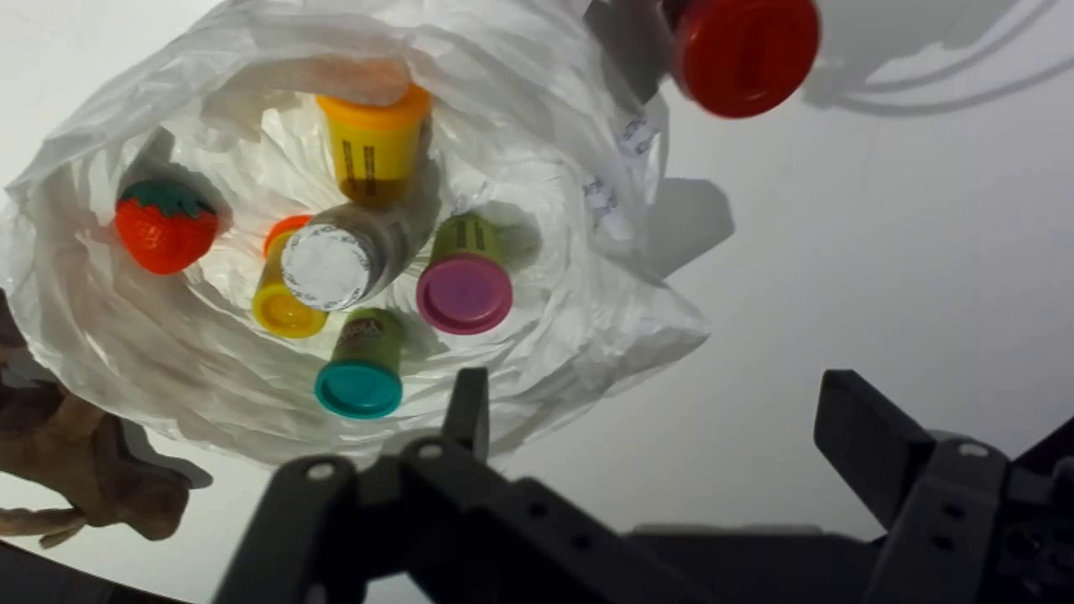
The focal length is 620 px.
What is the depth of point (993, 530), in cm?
9.0
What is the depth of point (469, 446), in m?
0.126
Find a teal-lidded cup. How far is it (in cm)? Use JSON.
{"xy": [358, 390], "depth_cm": 36.7}
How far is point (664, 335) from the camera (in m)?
0.319
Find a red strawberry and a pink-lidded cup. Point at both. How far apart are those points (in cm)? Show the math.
Red strawberry: pixel (166, 231), depth ≈ 30.4 cm
Pink-lidded cup: pixel (465, 293), depth ≈ 32.3 cm
Difference across the image ≈ 14.8 cm
Depth difference = 32.3 − 30.4 = 1.9 cm
Total distance = √(difference across the image² + depth difference²) = √(14.8² + 1.9²) = 14.9 cm
